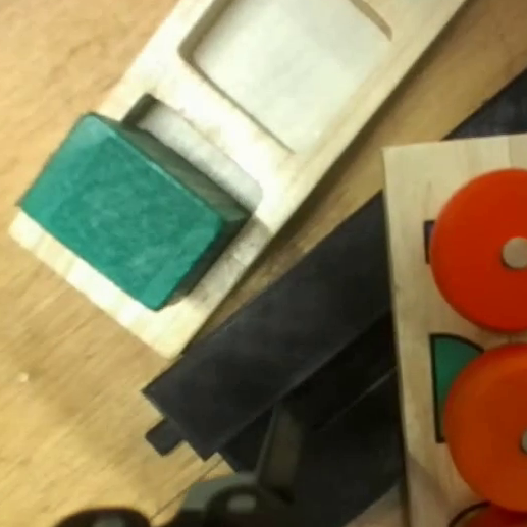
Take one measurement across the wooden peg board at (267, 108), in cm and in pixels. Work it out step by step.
True span ≈ 5.4 cm
Opposite edges: (162, 23), (333, 162)
Span in the image = √((333 - 162)² + (162 - 23)²) = 220 px
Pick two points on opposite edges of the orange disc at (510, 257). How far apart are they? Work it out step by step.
True span ≈ 3.6 cm
Opposite edges: (510, 169), (510, 331)
Span in the image = 331 - 169 = 162 px
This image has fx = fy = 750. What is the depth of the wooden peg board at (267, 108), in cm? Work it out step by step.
Distance = focal length · true span / span in the image = 750 · 5.4 / 220 = 18.4 cm
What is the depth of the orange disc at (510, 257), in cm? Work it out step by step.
Distance = focal length · true span / span in the image = 750 · 3.6 / 162 = 16.7 cm
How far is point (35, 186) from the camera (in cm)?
16.2
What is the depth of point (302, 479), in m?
0.20
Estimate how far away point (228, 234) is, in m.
0.18
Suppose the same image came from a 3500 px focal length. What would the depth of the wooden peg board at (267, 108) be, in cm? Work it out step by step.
Distance = focal length · true span / span in the image = 3500 · 5.4 / 220 = 85.9 cm
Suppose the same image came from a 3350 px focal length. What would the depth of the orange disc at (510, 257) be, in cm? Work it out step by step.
Distance = focal length · true span / span in the image = 3350 · 3.6 / 162 = 74.4 cm
